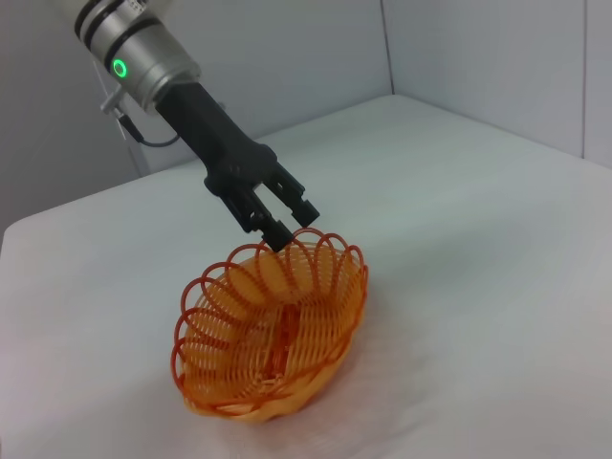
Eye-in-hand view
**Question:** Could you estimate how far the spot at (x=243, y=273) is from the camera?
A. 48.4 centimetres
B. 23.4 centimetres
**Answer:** A

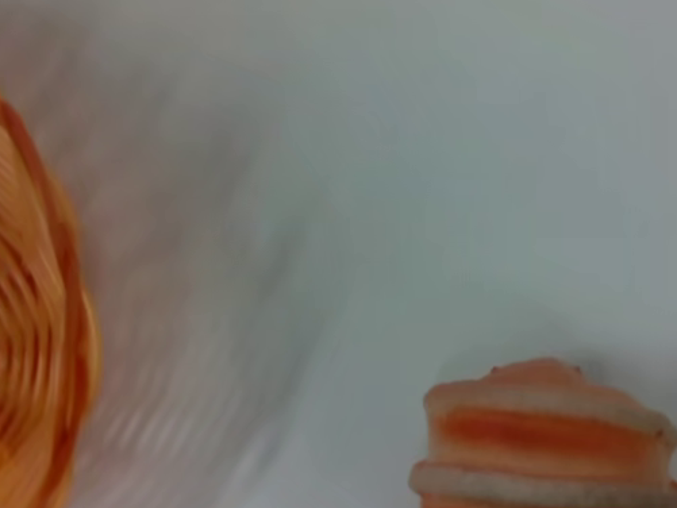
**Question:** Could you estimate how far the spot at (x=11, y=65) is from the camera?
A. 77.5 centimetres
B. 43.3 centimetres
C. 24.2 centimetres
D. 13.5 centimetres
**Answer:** C

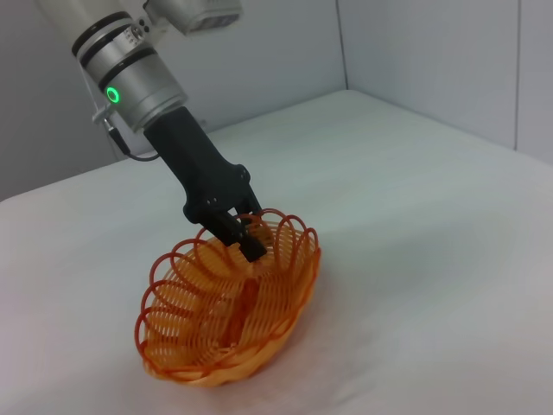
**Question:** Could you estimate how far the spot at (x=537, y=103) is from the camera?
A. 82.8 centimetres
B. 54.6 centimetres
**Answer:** B

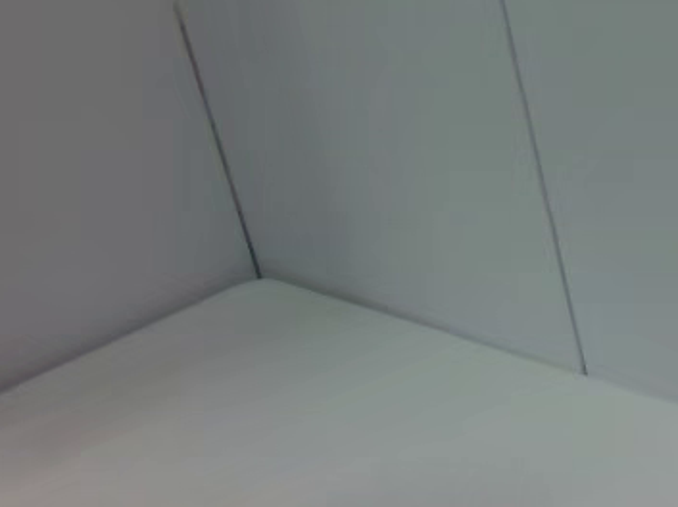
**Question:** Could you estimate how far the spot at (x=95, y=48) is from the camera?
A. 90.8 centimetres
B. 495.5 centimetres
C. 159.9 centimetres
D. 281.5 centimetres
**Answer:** A

